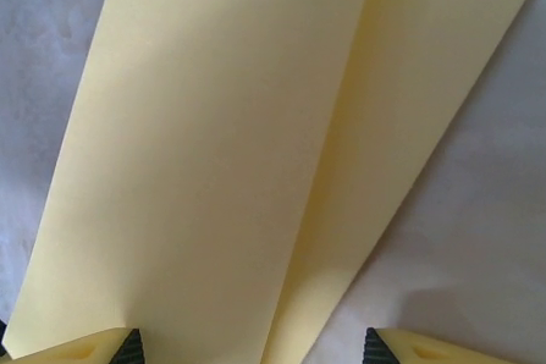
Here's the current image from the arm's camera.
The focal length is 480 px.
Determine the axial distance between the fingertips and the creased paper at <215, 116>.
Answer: 2.3 cm.
